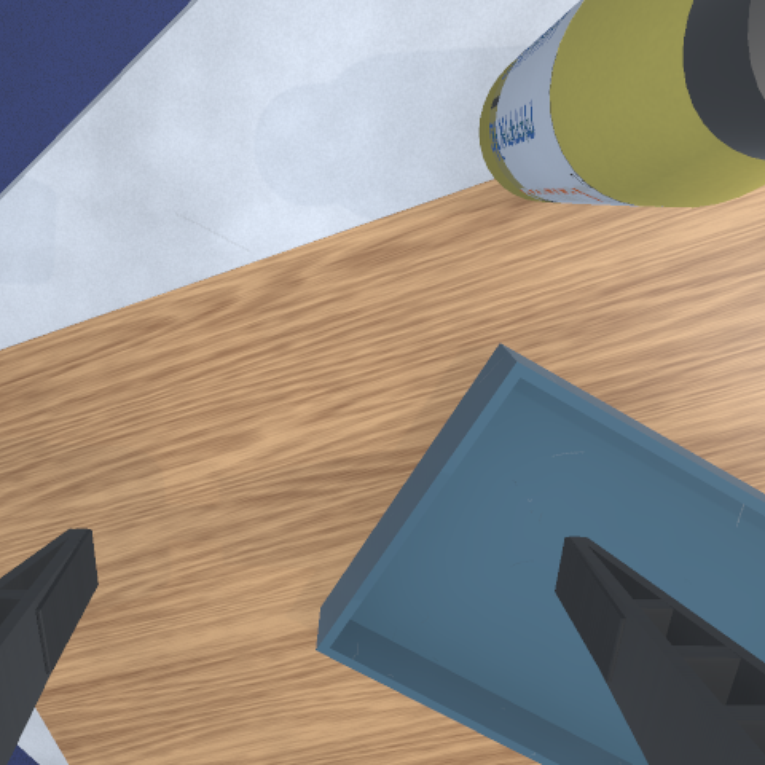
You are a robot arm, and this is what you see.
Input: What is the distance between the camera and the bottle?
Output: About 3.2 in.
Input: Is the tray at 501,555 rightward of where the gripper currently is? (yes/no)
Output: Yes.
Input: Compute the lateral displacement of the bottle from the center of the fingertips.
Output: Right 1.7 in.
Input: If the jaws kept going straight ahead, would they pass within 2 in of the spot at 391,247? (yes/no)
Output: No.
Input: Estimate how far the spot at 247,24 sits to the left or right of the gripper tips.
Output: Left 0.9 in.
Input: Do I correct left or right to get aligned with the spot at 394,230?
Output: Right.
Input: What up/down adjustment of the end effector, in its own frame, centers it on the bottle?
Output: Up 3.7 in.
